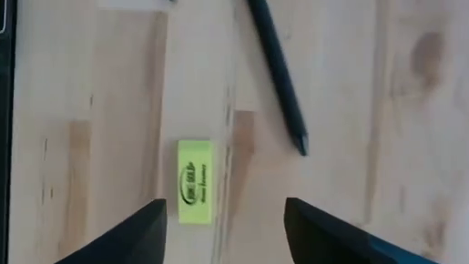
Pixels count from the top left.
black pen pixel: <277, 73>
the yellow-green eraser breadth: 2.0 centimeters
